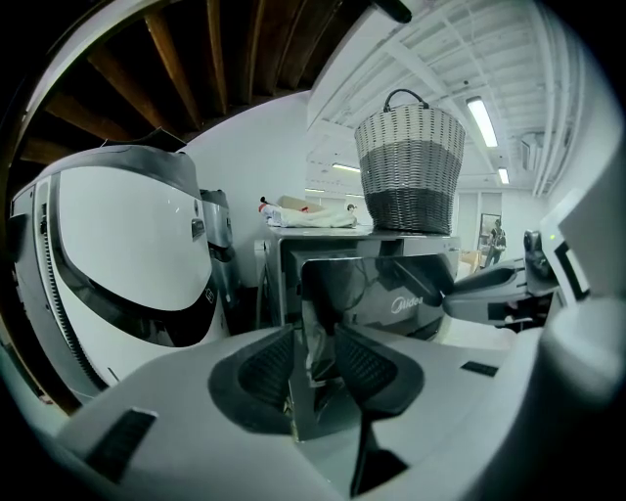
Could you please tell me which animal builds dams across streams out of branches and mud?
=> The beaver.
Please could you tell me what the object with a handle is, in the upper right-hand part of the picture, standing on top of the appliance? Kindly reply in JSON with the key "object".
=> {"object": "woven basket"}
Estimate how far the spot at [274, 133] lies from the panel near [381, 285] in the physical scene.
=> about 1.844 metres
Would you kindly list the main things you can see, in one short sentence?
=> I can see a woven basket, a dark Midea appliance, a large white and black machine, black gripper fingers, ceiling lights and a person in the background.
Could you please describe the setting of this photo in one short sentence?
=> It is an indoor room with white walls, a white ceiling with pipes and bright strip lights.
